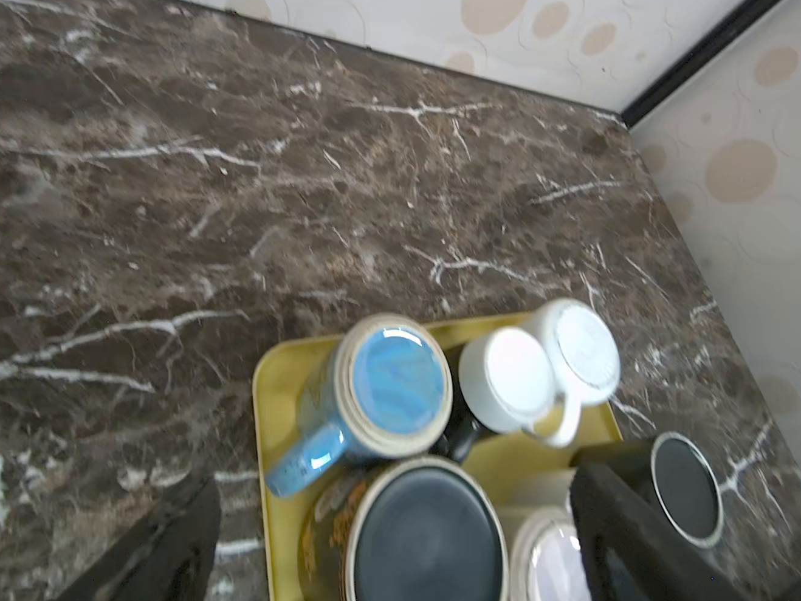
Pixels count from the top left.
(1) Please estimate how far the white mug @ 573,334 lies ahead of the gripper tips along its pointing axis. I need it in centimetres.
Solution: 24.6 cm.
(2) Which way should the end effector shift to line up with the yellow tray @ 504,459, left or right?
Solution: Right.
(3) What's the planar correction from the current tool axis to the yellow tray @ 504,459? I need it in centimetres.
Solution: 10.8 cm to the right and 25.1 cm down.
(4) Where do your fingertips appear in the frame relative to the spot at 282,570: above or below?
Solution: Above.
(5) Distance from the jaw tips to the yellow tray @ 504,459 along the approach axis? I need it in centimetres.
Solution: 21.1 cm.
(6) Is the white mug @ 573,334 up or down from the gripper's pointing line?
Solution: Down.
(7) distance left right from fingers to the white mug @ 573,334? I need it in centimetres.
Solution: 16.7 cm to the right.
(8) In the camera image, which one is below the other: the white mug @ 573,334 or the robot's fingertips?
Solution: The robot's fingertips.
